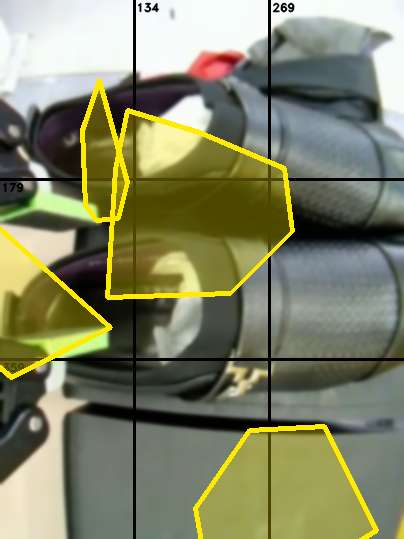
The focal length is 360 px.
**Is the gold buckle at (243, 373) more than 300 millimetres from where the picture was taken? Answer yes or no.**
no

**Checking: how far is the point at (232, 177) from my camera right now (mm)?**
169

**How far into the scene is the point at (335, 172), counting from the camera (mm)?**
187

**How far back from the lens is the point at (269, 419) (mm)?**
230

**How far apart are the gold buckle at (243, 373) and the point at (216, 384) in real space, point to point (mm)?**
13

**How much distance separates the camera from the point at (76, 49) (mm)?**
1398

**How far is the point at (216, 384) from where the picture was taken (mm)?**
156

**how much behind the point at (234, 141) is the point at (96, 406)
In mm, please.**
91

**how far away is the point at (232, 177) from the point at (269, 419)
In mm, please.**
161

